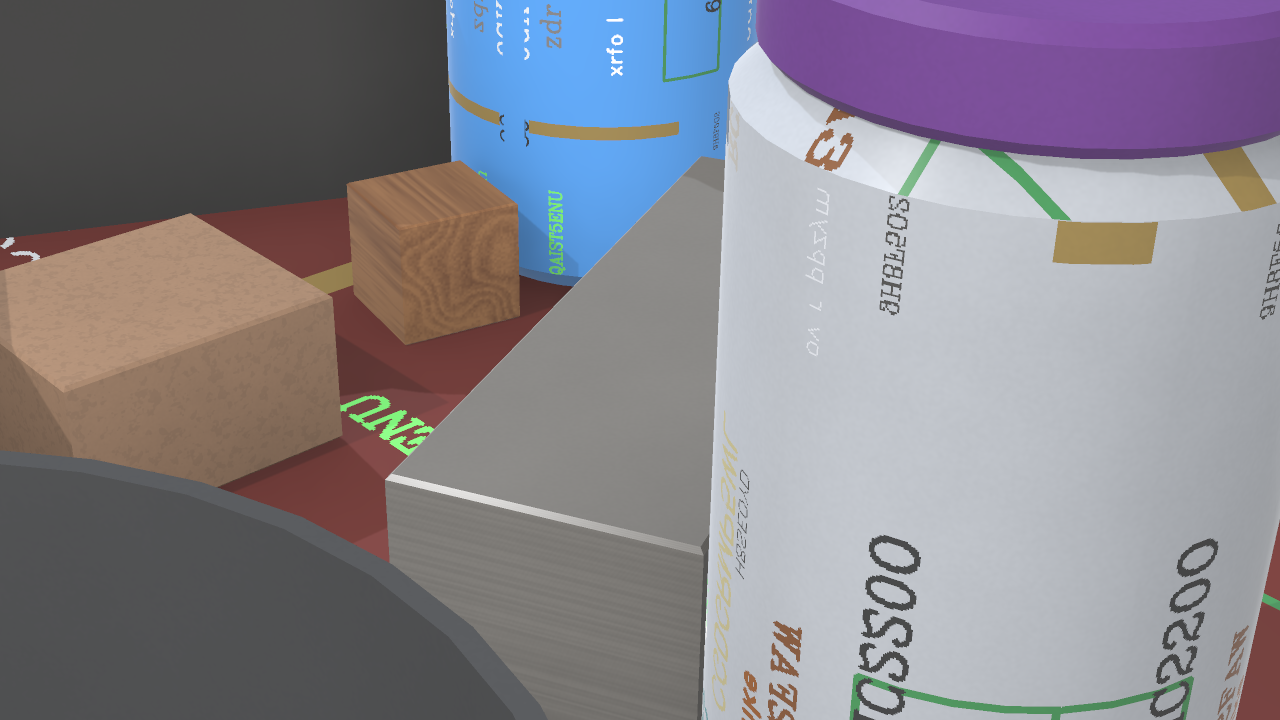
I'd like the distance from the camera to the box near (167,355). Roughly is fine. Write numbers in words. Thirty-seven centimetres
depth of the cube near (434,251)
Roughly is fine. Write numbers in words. Forty-four centimetres
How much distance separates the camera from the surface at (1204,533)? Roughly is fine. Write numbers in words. Twenty-two centimetres
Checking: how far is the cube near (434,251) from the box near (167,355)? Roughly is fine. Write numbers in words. Nine centimetres
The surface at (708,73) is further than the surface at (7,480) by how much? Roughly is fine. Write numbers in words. Twenty-three centimetres
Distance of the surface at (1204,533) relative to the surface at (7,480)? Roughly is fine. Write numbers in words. Fourteen centimetres
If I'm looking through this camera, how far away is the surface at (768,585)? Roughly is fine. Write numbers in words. Twenty-four centimetres
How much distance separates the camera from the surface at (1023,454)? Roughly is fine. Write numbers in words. Twenty-one centimetres
